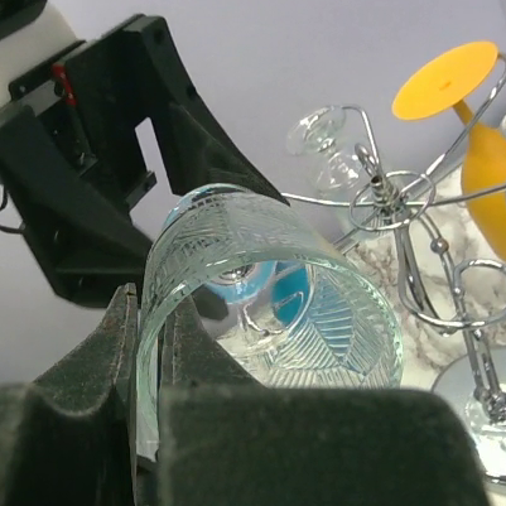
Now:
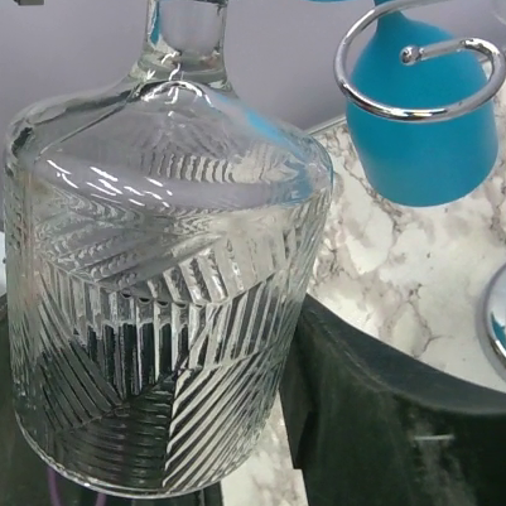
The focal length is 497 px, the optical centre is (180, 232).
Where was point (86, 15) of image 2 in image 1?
hidden
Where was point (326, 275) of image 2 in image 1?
hidden
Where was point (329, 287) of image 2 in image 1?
hidden
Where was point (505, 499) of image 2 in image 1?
on the gripper
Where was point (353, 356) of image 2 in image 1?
on the gripper
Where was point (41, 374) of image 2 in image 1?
on the gripper
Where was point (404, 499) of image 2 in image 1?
on the gripper
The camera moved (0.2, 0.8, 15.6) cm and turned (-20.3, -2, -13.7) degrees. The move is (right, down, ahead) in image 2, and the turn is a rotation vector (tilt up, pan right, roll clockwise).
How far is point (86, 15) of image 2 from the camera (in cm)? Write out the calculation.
In image 1: hidden, so can't triangulate
Depth ≈ 55.4 cm
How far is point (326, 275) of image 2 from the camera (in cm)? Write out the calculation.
In image 1: hidden, so can't triangulate
Depth ≈ 50.6 cm
